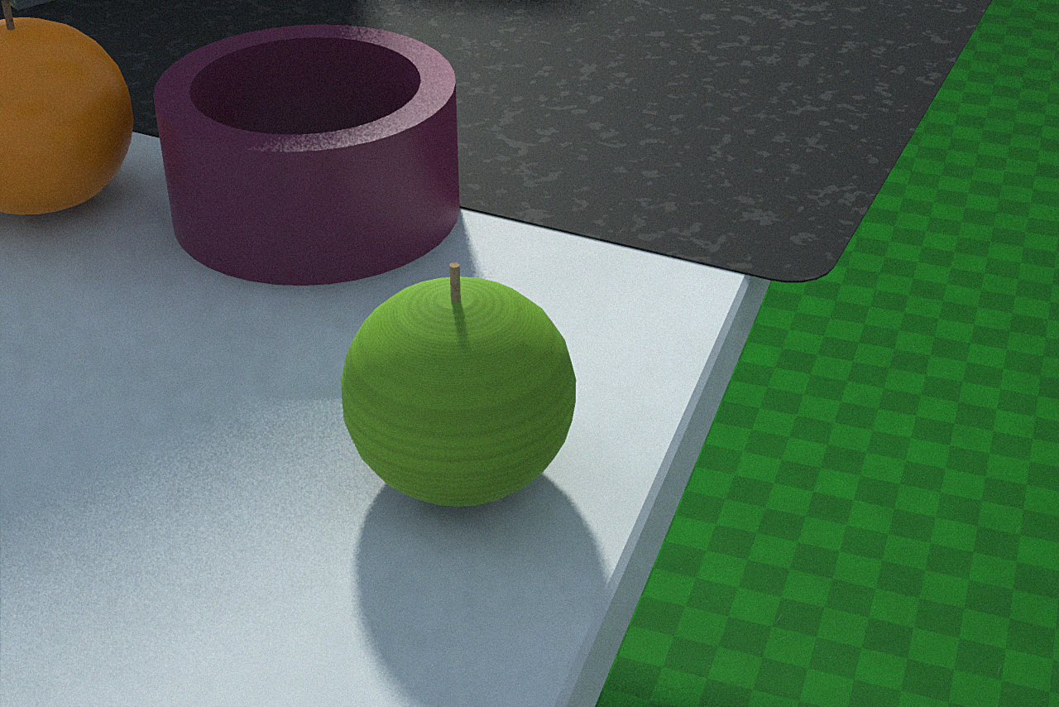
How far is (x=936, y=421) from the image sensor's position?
179.6 cm

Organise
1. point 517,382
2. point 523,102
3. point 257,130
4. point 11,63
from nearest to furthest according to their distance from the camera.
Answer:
point 517,382
point 11,63
point 257,130
point 523,102

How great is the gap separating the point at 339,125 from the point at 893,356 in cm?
144.3

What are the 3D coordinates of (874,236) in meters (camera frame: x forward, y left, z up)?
(2.148, -0.478, 0.162)

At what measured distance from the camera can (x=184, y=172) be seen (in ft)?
1.616

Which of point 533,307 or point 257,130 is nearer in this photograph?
point 533,307

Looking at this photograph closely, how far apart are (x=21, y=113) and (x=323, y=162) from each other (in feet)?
0.341

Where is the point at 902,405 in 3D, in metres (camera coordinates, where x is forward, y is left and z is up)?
(1.823, -0.439, -0.061)

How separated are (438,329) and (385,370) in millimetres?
16

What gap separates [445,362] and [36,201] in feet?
0.683

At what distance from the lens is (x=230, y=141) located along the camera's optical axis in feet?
1.566

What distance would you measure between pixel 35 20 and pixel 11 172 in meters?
0.056

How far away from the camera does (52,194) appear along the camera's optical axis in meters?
0.515

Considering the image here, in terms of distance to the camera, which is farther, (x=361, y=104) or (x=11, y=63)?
(x=361, y=104)

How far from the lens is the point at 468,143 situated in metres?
0.581

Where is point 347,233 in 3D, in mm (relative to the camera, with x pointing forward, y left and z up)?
(491, 58, 38)

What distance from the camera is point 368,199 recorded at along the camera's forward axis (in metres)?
0.488

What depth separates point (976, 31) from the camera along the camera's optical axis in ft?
8.995

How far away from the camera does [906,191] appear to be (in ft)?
7.396

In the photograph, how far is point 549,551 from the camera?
395mm

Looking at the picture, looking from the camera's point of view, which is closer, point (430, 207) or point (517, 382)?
point (517, 382)

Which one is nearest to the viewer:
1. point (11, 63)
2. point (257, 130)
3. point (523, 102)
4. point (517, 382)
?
point (517, 382)

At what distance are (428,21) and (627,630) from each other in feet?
3.109
